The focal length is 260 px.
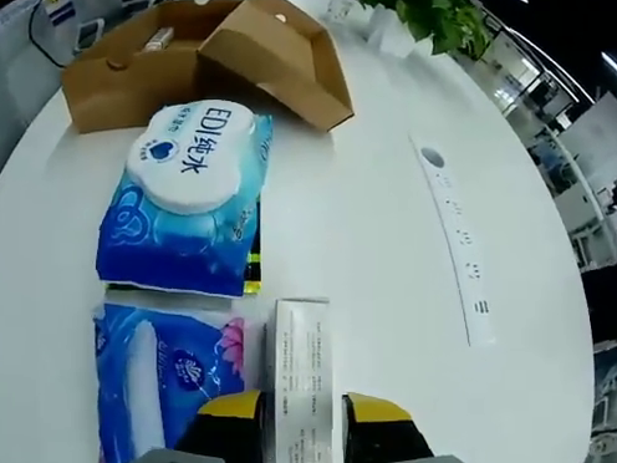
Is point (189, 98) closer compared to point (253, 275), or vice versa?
point (253, 275)

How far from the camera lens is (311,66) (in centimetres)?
34.5

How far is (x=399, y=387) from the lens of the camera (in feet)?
0.575

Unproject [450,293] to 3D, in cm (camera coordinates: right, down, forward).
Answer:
(14.6, 5.8, 23.5)

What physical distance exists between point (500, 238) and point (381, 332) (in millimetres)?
268

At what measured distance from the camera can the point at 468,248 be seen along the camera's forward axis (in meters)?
0.276

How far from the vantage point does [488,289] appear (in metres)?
0.258

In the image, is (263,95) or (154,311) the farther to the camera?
(263,95)

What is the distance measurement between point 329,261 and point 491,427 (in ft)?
0.866

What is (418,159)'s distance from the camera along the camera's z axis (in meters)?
0.324

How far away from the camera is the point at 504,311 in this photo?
252 millimetres

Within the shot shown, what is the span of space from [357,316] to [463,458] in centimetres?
19.6

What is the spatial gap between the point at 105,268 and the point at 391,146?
32.7cm

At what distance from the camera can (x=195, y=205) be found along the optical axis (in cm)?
12.5

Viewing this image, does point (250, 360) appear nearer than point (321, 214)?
Yes

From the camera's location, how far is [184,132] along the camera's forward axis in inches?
5.83

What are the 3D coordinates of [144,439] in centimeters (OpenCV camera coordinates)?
(-7.5, 9.0, 7.3)

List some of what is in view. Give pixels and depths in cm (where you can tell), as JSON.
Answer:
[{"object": "blue wipes pack", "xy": [187, 199], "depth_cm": 12.4}, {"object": "shoe box", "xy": [204, 57], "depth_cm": 18.1}, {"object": "white power strip", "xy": [459, 264], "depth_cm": 25.8}, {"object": "plant", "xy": [421, 1]}, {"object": "slim white carton", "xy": [302, 387], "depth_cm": 9.6}]
